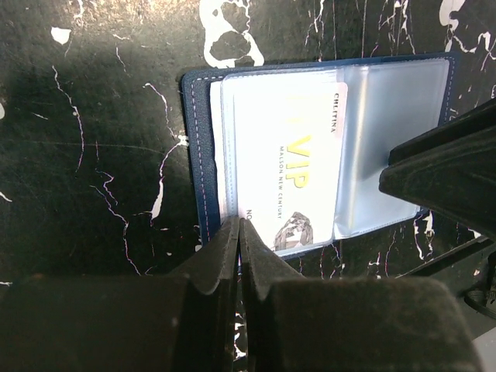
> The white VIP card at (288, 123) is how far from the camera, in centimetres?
About 14.0 centimetres
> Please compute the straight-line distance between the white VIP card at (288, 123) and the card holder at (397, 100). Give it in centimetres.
About 6.6 centimetres
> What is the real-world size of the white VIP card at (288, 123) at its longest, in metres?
About 0.087 metres
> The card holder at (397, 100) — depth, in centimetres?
About 15.9 centimetres
